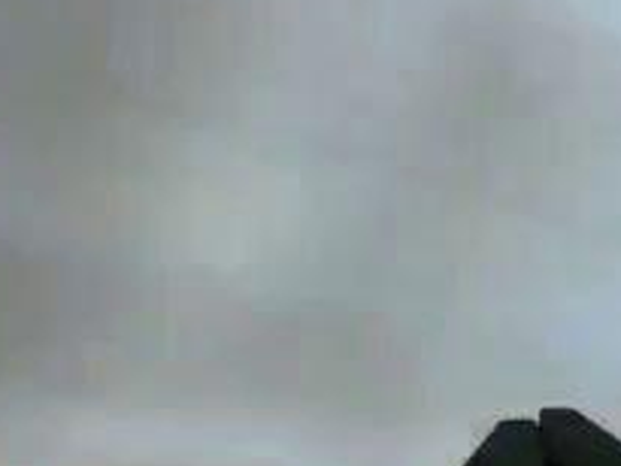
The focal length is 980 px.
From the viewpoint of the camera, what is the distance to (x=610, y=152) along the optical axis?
0.595 ft

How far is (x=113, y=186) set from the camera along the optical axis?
0.496 feet

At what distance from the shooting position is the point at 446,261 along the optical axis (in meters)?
0.171

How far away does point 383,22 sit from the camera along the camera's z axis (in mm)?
164

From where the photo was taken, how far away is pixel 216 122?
0.155 metres

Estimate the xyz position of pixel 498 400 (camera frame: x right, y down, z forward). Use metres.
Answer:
(0.035, 0.031, 0.177)

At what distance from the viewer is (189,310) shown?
0.156 metres

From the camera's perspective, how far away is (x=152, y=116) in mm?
152

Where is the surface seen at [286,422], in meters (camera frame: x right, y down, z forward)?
(-0.004, 0.031, 0.163)

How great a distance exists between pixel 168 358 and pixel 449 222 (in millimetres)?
53

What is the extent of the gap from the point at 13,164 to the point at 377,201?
56mm

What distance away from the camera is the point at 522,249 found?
17.7cm

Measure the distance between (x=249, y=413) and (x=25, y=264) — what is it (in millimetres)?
42

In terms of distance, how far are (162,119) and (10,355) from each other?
0.041 metres

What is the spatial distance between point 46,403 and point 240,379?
2.9cm

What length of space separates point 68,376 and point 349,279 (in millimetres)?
47

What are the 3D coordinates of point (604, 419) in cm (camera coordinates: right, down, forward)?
(5.8, 3.7, 18.6)

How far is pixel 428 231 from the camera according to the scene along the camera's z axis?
17.0cm
